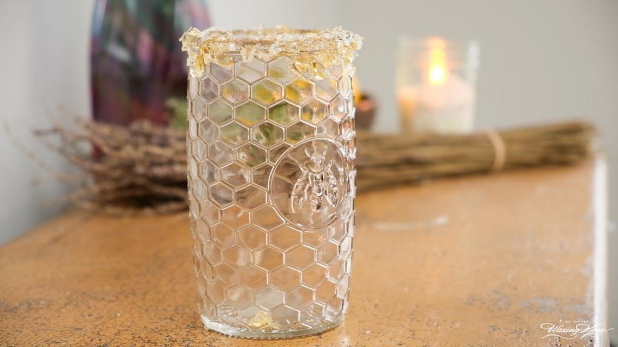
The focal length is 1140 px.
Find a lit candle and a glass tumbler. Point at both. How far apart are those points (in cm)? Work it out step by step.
Lit candle: at (437, 97), depth ≈ 97.9 cm
Glass tumbler: at (270, 178), depth ≈ 52.9 cm
Difference in the image plane ≈ 14.6 cm
Depth difference = 97.9 - 52.9 = 45.0 cm
Distance = sqrt(difference in the image plane^2 + depth difference^2) = sqrt(14.6^2 + 45.0^2) = 47.3 cm
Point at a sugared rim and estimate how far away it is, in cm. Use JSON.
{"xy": [273, 47], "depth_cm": 51.9}
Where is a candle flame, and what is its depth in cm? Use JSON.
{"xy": [437, 62], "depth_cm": 99.2}
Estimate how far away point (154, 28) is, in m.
0.767
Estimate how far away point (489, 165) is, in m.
0.946
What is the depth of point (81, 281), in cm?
62.9
